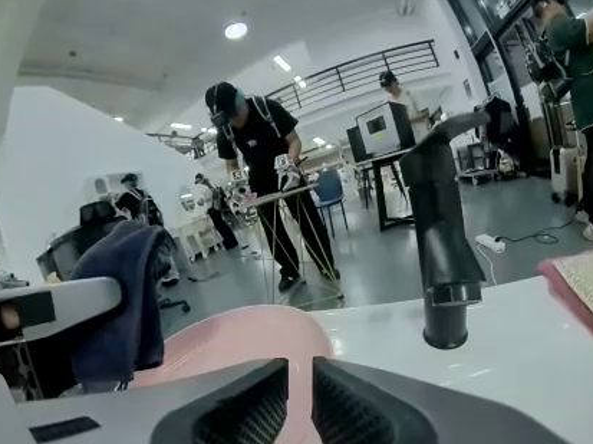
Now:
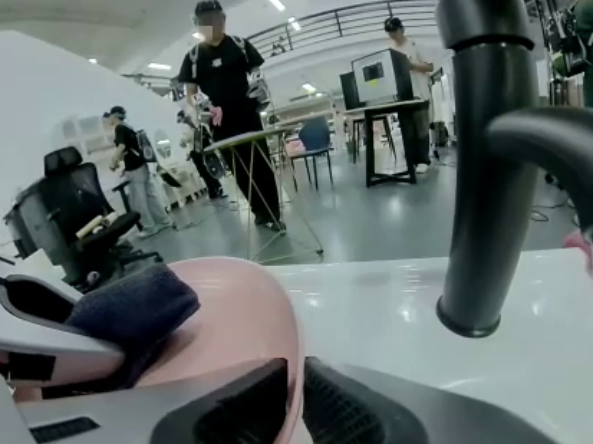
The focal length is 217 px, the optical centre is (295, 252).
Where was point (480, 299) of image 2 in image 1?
[446, 316]
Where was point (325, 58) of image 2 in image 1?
[331, 112]
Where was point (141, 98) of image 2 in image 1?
[165, 158]
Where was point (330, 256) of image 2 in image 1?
[351, 300]
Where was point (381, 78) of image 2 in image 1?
[384, 130]
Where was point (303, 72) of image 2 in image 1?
[312, 127]
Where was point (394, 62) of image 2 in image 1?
[394, 114]
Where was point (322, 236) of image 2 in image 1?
[341, 282]
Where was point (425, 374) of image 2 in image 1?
[416, 373]
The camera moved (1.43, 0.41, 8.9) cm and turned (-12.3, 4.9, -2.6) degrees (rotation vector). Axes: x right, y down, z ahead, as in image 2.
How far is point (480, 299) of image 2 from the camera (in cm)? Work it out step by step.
Same point in image 1: (446, 316)
Lens distortion: too large to triangulate
Depth ≈ 9.9 cm
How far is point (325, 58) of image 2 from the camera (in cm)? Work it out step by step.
Same point in image 1: (331, 112)
Lens distortion: too large to triangulate
Depth ≈ 367.2 cm
